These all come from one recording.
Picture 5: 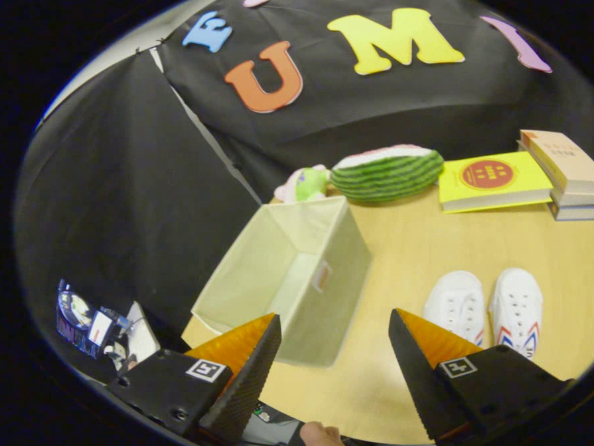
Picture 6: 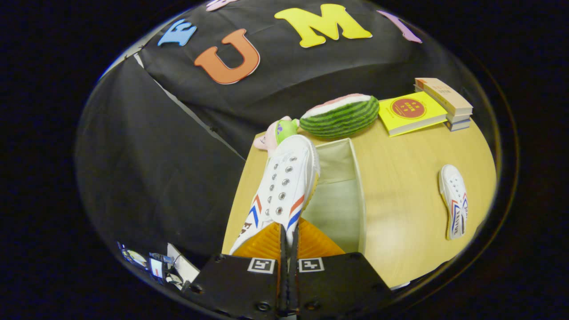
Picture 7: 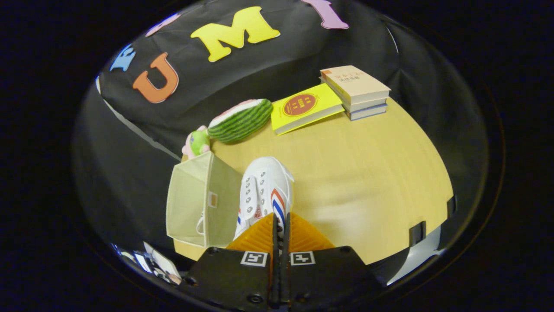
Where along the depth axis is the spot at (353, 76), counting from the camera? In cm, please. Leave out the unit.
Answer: 40.3
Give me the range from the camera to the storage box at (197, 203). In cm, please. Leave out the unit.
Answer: 42.4
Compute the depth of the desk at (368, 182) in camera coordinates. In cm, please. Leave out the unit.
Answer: 31.6
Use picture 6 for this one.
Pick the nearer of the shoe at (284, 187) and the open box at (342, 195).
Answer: shoe
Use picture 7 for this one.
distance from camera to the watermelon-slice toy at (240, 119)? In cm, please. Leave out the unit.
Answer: 47.9
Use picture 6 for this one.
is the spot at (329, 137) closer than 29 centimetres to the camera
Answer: No
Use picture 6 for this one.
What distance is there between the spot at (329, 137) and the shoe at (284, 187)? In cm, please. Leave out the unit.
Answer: 38.8
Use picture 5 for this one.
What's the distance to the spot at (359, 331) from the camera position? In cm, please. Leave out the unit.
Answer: 30.2
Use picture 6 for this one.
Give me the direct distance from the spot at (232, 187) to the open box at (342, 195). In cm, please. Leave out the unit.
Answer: 78.5
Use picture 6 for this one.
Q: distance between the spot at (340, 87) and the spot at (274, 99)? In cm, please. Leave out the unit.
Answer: 32.5
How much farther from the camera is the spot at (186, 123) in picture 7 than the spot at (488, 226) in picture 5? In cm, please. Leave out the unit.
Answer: 39.7
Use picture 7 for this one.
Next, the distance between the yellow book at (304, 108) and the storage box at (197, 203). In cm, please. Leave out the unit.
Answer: 56.7
